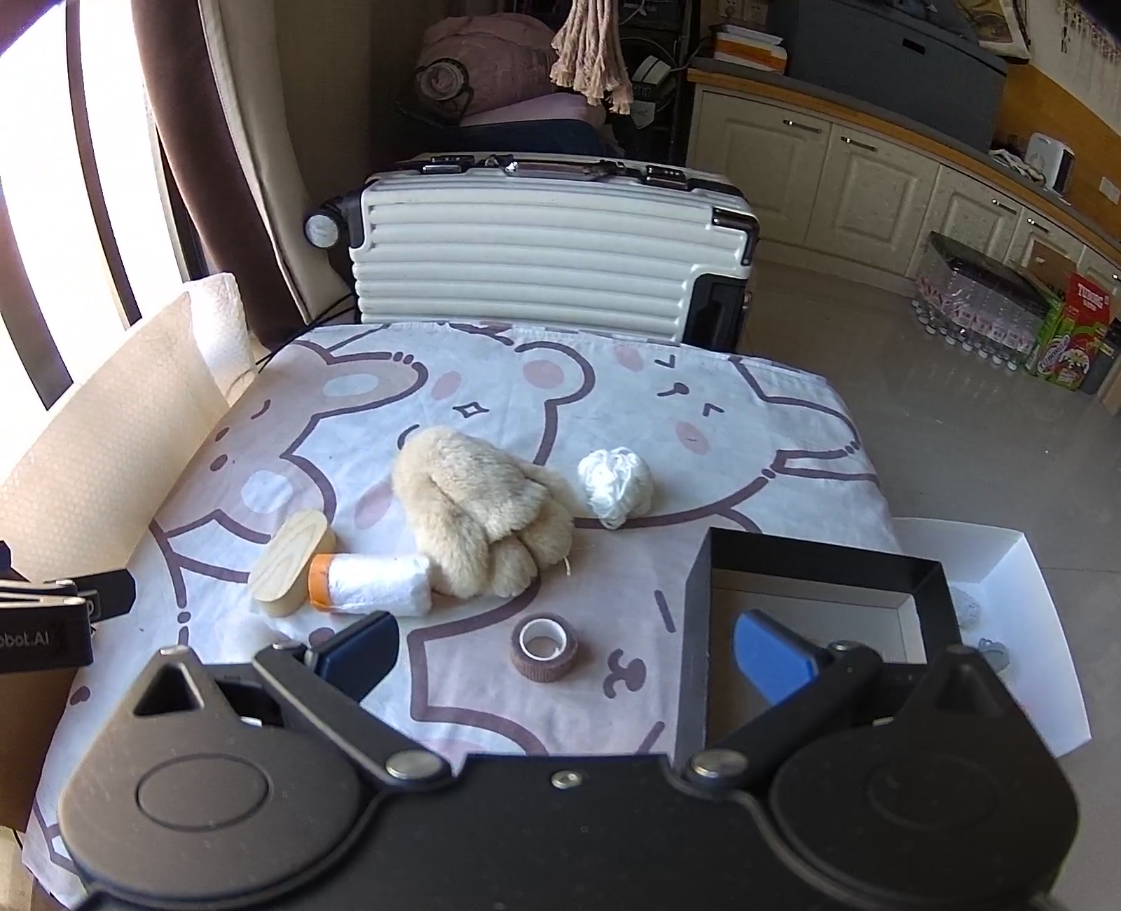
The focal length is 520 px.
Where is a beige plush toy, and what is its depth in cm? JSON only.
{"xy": [483, 507], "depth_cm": 33.6}
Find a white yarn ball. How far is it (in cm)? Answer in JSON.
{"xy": [615, 485], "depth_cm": 37.0}
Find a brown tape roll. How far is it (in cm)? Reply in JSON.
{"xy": [546, 647], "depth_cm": 31.5}
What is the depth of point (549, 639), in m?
0.315
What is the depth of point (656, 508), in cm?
41.5
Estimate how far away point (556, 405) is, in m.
0.499
